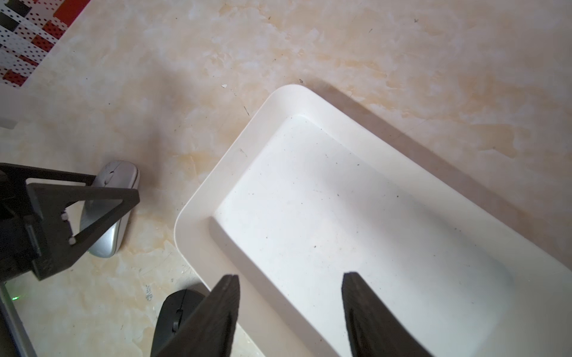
> Do we move right or left to line up with the storage box located at (340, 201)?
right
> Looking down the gripper's axis, how far ahead of the tips is the storage box located at (340, 201) (inches)? No need to be exact.
4
